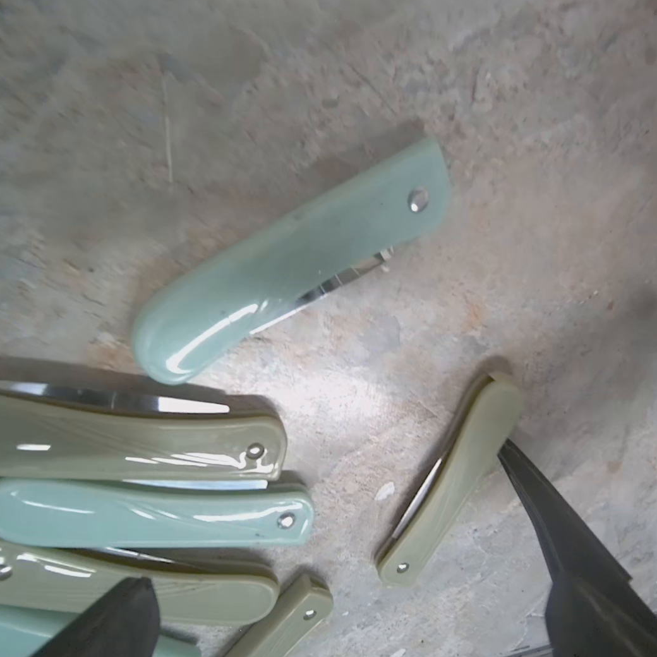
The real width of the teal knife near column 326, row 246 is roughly 2 cm.
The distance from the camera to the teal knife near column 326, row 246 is 11 cm.
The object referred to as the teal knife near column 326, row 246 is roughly 9 cm long.
